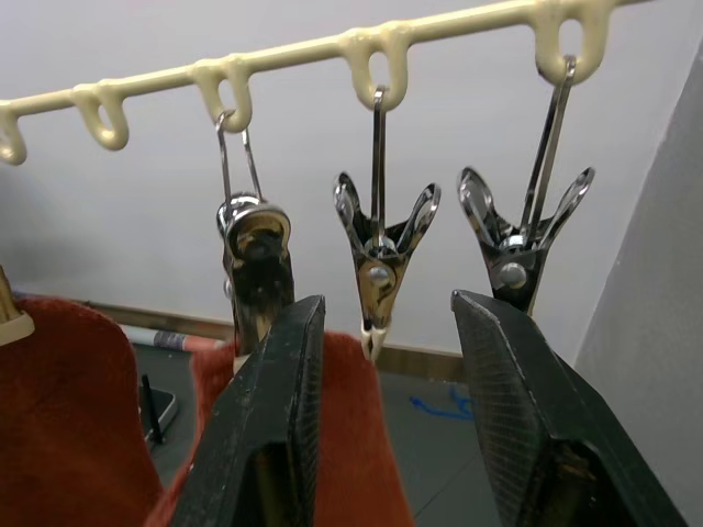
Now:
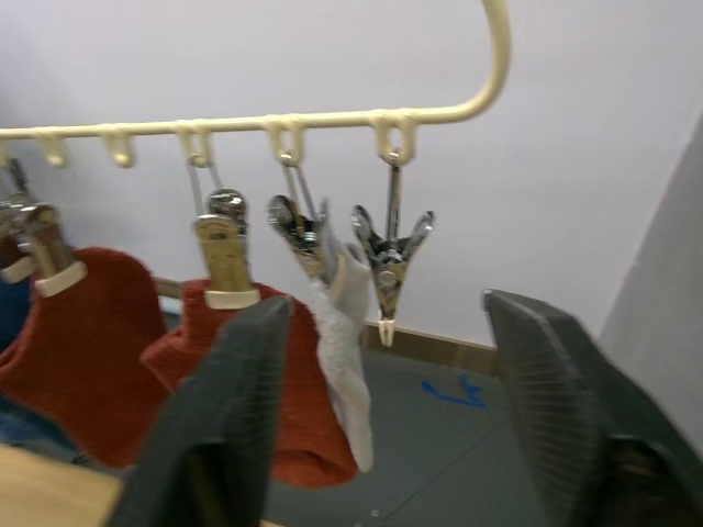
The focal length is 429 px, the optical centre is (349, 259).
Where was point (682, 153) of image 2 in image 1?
[656, 151]
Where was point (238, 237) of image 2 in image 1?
moved
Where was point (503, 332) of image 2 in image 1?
on the gripper
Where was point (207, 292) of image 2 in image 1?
moved
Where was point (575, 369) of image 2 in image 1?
on the gripper
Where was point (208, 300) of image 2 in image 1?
moved
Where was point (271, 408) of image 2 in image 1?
on the gripper
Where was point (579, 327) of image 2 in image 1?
on the gripper
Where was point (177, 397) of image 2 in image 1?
on the gripper
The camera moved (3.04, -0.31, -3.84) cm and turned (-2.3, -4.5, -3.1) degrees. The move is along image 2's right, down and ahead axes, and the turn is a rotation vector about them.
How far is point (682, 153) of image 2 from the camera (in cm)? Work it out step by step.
Match in image 1: (656, 151)
Lens distortion: too large to triangulate
Depth by eye ≈ 72.8 cm
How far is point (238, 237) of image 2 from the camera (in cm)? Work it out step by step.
Match in image 1: it moved, so can't triangulate
Depth by eye ≈ 19.5 cm
